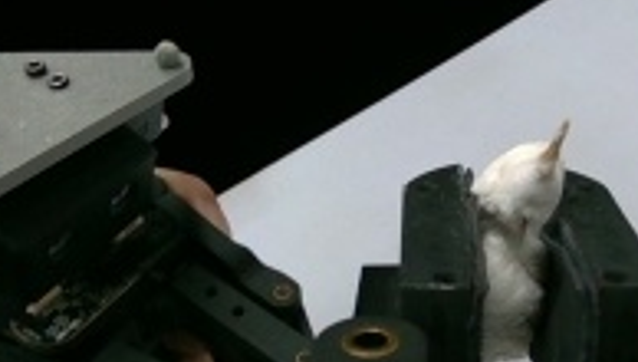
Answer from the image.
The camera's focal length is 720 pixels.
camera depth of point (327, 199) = 43.9 cm
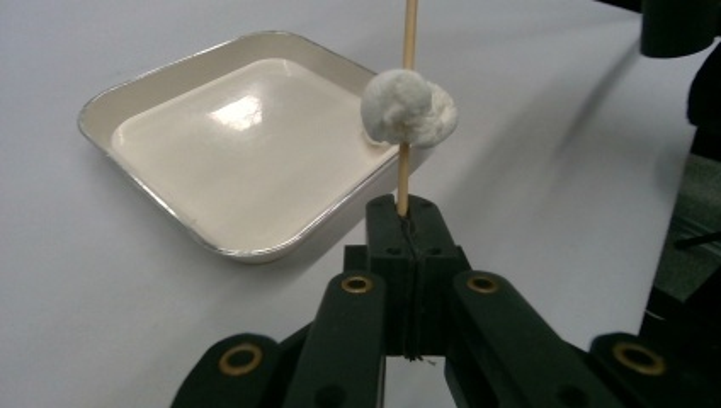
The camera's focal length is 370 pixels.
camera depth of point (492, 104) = 26.1 cm
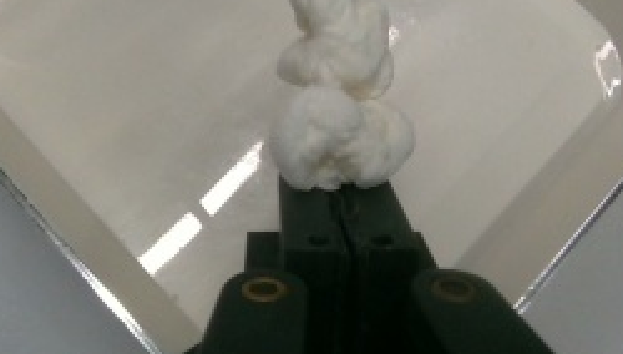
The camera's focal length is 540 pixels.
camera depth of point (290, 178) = 9.6 cm
